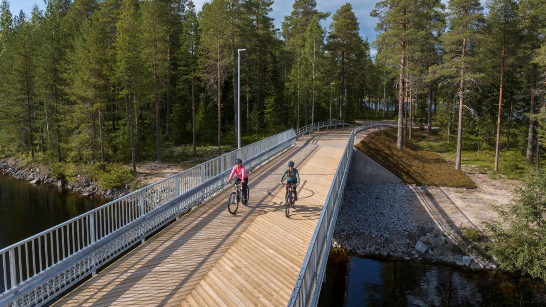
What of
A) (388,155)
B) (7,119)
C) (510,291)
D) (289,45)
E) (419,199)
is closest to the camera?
(510,291)

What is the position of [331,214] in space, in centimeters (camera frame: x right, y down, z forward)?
(172, 177, 973)

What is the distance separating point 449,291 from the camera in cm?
1377

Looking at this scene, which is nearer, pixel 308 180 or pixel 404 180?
pixel 308 180

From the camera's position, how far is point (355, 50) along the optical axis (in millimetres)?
45406

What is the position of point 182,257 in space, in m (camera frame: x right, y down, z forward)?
(-2.11, 2.42, 7.74)

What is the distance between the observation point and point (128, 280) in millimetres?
6805

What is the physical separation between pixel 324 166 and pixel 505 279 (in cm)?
956

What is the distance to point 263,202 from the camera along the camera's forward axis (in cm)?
1183

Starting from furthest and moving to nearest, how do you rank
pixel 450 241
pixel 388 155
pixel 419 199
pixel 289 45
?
pixel 289 45 > pixel 388 155 > pixel 419 199 > pixel 450 241

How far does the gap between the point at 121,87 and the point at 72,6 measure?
22.6 metres

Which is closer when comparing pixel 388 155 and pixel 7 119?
pixel 388 155

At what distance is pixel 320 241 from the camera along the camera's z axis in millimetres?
7387

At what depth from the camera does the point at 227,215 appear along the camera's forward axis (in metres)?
10.6

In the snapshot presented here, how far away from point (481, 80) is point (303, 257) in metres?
26.3

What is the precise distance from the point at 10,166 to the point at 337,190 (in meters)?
39.0

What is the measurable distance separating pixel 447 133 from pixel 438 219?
2487cm

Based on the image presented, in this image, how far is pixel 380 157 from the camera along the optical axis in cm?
2866

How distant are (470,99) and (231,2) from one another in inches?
1083

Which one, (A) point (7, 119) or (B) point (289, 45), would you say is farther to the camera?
(B) point (289, 45)

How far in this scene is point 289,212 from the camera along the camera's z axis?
10781 millimetres

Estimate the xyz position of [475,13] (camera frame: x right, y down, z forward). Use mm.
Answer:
(15305, -10537, 25172)

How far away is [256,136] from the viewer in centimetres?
3994
